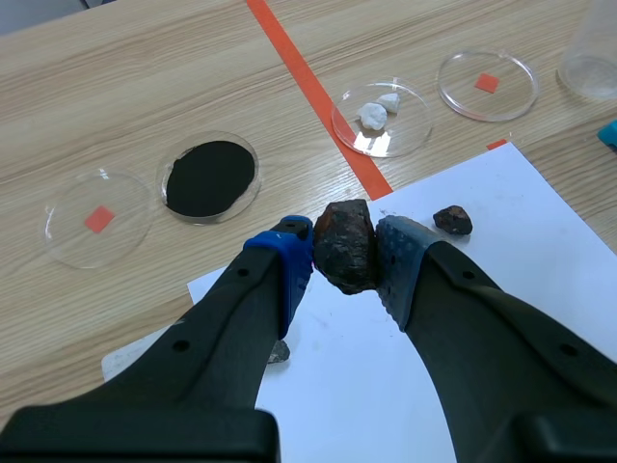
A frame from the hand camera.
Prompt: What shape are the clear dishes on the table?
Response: The clear dishes are round.

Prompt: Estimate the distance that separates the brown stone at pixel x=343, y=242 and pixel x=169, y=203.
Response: 0.228 m

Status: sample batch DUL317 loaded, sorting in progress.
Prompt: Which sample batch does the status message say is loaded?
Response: The loaded sample batch is DUL317.

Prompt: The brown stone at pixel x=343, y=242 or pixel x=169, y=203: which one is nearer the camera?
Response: the brown stone at pixel x=343, y=242

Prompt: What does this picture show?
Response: A robot gripper holds a dark stone above a white sheet of paper on a wooden table, with several clear round dishes nearby.

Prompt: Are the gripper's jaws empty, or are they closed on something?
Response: The jaws are closed on a dark, rough stone.

